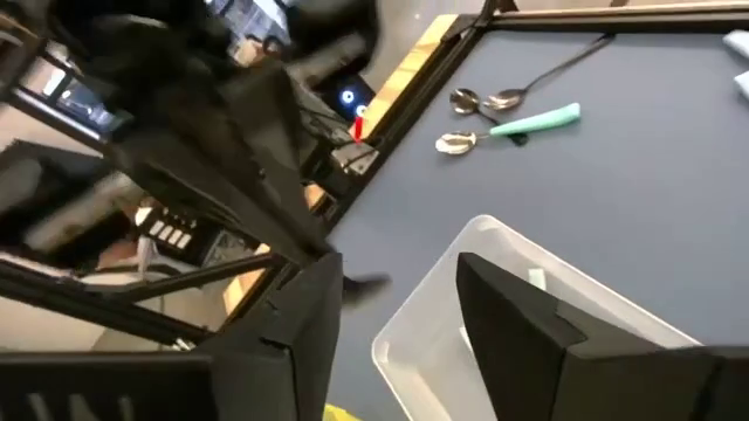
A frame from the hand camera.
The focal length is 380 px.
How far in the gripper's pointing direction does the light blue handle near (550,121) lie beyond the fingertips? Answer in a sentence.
Moving straight along its axis, the tool tip reaches the level of the light blue handle near (550,121) after 0.363 metres.
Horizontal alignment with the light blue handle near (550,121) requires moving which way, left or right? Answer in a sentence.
Relative to the end effector, the light blue handle near (550,121) falls on the right.
